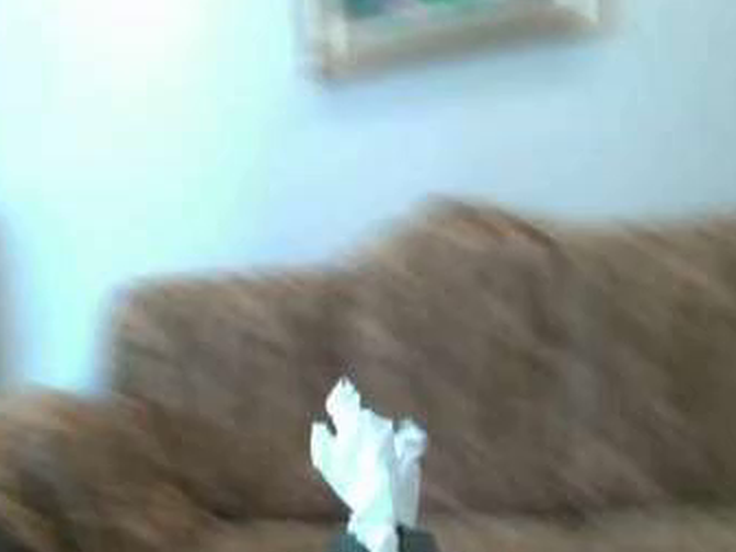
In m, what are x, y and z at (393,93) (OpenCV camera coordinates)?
(0.069, -0.411, 2.172)

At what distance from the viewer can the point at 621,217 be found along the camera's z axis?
202.0 cm

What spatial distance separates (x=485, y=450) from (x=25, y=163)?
176.3 cm

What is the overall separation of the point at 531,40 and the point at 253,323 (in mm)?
989

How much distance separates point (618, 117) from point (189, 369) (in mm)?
1308

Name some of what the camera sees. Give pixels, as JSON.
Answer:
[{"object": "white paper wad", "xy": [369, 463]}]

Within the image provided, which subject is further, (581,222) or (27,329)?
(27,329)

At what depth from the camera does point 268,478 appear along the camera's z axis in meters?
1.891

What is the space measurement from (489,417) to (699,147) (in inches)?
31.95

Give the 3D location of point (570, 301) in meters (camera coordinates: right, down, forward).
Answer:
(0.492, 0.047, 1.781)

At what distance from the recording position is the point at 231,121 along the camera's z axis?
2287 mm

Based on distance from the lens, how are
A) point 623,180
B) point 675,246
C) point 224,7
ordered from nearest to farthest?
point 675,246 → point 623,180 → point 224,7

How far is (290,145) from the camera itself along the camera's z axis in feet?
7.373

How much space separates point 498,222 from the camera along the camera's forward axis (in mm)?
1987

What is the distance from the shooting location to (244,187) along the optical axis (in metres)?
2.284

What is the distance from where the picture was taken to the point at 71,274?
7.979 feet

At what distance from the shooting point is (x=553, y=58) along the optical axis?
2069 millimetres

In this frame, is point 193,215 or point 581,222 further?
point 193,215
